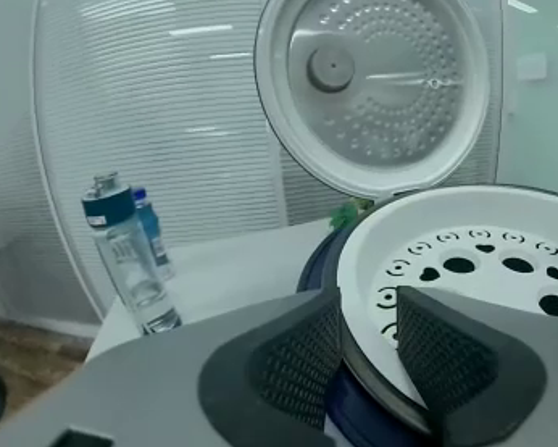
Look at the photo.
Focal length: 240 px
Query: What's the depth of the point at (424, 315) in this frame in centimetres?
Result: about 8.1 centimeters
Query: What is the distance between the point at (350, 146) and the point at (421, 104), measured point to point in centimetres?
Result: about 9.5 centimeters
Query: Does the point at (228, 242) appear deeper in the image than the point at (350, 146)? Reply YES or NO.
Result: YES
